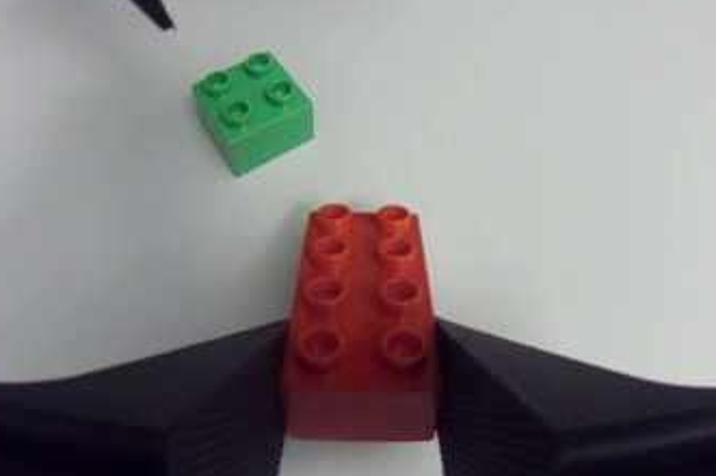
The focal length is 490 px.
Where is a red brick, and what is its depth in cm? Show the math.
Location: (364, 316)
Endpoints: (288, 322), (433, 322)
Apparent size = 433 - 288 = 145 px
Real size ≈ 3.2 cm
Depth = focal length · real size / apparent size = 490 · 3.2 / 145 = 10.8 cm
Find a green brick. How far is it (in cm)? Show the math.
Location: (256, 111)
Endpoints: (207, 133), (298, 88)
Apparent size = √((298 - 207)² + (133 - 88)²) = 102 px
Real size ≈ 3.4 cm
Depth = focal length · real size / apparent size = 490 · 3.4 / 102 = 16.3 cm
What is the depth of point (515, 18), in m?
0.223
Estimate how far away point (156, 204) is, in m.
0.157
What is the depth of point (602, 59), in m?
0.215
